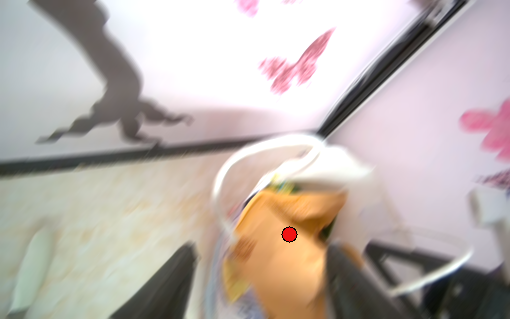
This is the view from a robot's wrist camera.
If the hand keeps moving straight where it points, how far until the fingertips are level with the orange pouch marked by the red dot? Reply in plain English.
Along the gripper's pointing direction, the orange pouch marked by the red dot lies ahead of the fingertips by 71 mm.
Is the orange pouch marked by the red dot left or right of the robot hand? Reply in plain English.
Measured against the claw, the orange pouch marked by the red dot lies right.
